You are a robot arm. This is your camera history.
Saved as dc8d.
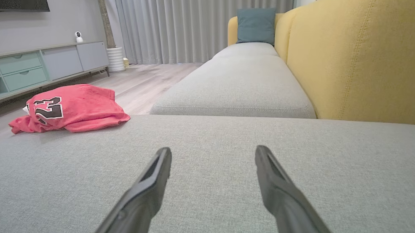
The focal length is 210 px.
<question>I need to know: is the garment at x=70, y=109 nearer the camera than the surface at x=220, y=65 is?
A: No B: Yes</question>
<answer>B: Yes</answer>
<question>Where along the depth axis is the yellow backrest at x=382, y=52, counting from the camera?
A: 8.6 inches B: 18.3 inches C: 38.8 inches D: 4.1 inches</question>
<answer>B: 18.3 inches</answer>
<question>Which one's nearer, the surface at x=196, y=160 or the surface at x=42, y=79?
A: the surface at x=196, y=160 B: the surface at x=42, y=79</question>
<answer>A: the surface at x=196, y=160</answer>
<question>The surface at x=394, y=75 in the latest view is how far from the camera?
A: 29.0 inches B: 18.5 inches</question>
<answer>B: 18.5 inches</answer>
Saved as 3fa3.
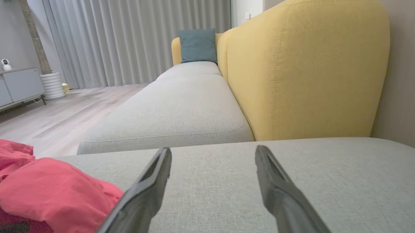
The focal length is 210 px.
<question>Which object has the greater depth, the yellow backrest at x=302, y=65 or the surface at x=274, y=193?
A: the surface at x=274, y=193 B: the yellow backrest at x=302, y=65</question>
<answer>B: the yellow backrest at x=302, y=65</answer>
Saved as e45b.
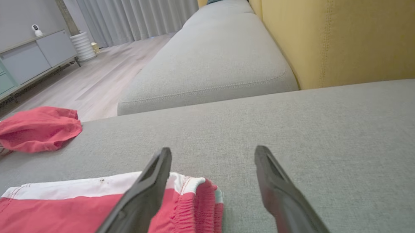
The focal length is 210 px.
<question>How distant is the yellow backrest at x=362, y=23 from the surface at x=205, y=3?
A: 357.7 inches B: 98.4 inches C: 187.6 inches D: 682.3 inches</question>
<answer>B: 98.4 inches</answer>
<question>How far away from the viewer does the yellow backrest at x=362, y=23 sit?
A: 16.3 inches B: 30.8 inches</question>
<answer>A: 16.3 inches</answer>
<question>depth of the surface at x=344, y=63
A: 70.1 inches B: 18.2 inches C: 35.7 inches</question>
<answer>B: 18.2 inches</answer>
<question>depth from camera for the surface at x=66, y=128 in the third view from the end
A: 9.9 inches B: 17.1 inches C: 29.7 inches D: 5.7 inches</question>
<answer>B: 17.1 inches</answer>
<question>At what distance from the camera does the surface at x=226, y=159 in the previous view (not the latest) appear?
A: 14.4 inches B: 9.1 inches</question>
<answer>A: 14.4 inches</answer>
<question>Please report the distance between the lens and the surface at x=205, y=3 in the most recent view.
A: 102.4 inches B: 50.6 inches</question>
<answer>A: 102.4 inches</answer>
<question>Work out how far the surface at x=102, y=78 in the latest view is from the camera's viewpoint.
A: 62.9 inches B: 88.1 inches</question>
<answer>B: 88.1 inches</answer>
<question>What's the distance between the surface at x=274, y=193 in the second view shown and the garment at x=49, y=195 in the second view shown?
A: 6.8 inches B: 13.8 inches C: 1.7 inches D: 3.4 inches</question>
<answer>A: 6.8 inches</answer>
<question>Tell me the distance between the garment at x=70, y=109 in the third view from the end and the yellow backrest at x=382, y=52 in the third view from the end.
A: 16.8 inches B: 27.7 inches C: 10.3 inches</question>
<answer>B: 27.7 inches</answer>
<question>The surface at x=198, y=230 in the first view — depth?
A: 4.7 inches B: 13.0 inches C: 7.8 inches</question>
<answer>C: 7.8 inches</answer>
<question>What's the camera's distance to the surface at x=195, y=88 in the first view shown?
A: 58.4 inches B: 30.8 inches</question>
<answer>B: 30.8 inches</answer>
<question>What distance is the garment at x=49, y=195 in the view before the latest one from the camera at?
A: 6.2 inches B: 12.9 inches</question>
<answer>A: 6.2 inches</answer>
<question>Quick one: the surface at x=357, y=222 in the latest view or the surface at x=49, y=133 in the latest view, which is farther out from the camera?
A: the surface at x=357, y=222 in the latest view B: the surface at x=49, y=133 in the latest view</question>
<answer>B: the surface at x=49, y=133 in the latest view</answer>
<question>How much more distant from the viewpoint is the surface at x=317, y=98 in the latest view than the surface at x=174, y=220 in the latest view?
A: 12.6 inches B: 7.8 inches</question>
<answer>B: 7.8 inches</answer>
